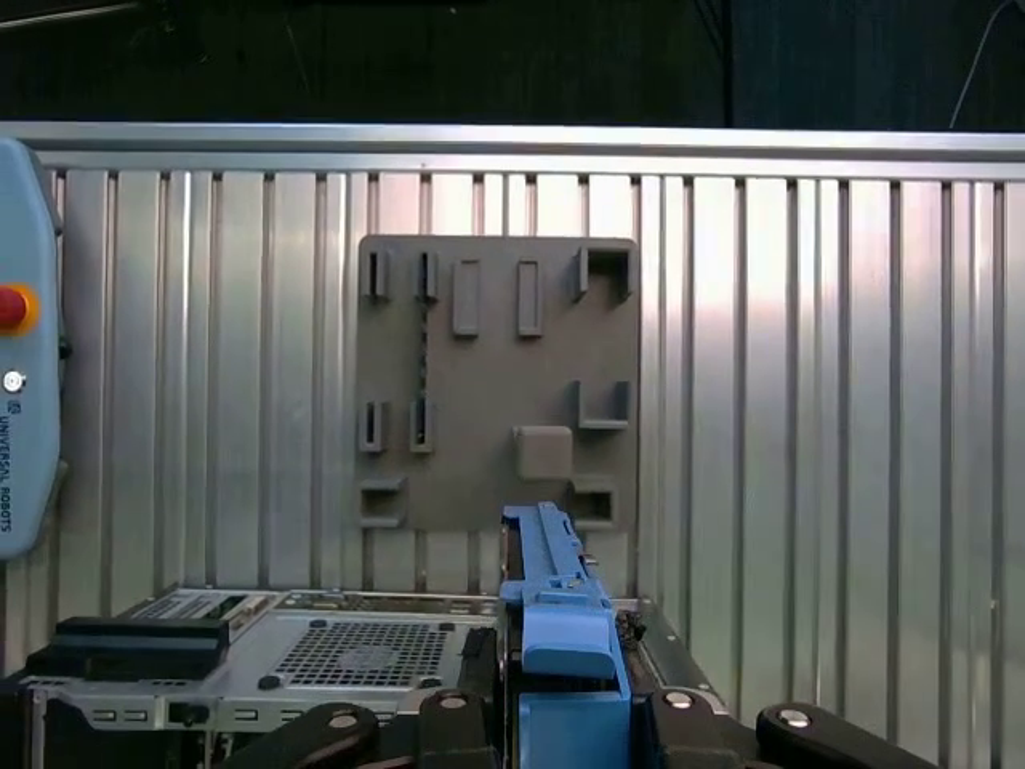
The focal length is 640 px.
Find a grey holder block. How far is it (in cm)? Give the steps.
Pixel: (542, 447)
Opposite edges: (516, 453), (572, 453)
Size in the image = 572 - 516 = 56 px
Real size ≈ 2.9 cm
Distance from the camera = focal length * real size / size in the image = 640 * 2.9 / 56 = 33.1 cm
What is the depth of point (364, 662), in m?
0.347
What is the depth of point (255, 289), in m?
0.474
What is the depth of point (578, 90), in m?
1.289
